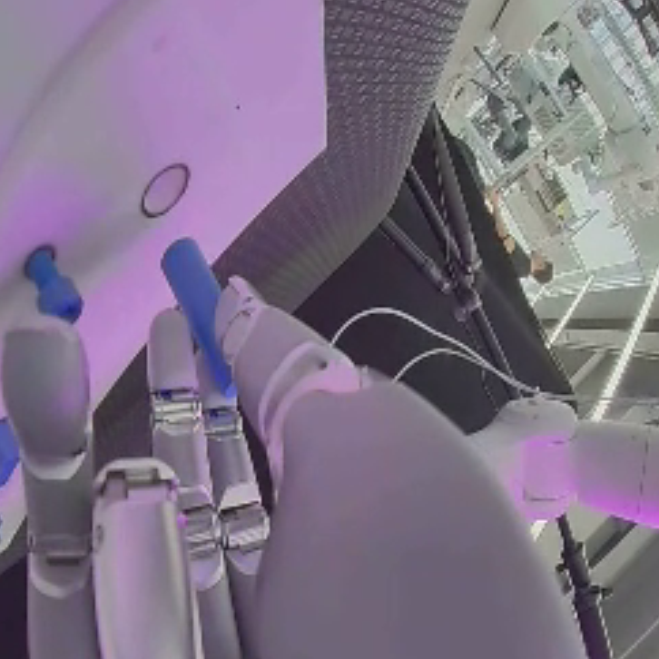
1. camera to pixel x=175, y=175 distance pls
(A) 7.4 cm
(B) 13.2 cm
B
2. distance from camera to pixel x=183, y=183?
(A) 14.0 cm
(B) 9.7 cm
A
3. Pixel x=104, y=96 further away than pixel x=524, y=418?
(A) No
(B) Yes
A
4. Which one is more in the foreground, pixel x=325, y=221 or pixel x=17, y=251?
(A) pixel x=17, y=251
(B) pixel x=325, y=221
A
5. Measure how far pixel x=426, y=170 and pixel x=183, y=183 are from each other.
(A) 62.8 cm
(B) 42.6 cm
A
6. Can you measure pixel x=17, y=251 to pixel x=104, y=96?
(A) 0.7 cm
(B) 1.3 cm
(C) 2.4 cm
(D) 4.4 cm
D
